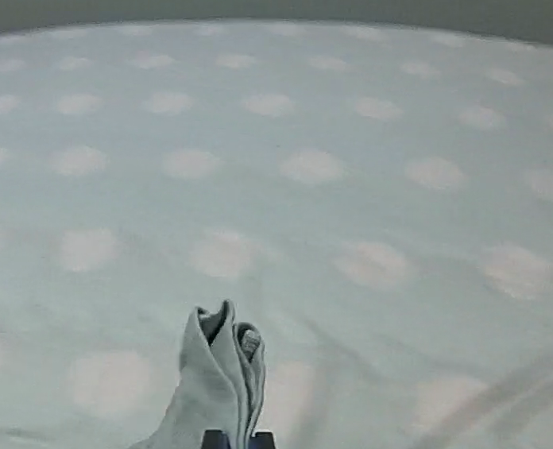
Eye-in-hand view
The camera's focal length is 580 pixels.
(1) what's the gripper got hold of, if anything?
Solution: it's holding a bunched-up piece of grey-green fabric.
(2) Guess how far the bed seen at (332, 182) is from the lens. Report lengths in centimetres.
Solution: Approximately 70.2 cm.
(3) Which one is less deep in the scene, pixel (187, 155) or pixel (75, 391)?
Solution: Going with pixel (75, 391).
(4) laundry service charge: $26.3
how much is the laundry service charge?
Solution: $26.3
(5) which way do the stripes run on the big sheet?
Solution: the sheet doesn't have stripes, it has pale round dots.
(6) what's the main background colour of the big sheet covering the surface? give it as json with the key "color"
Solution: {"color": "pale green"}
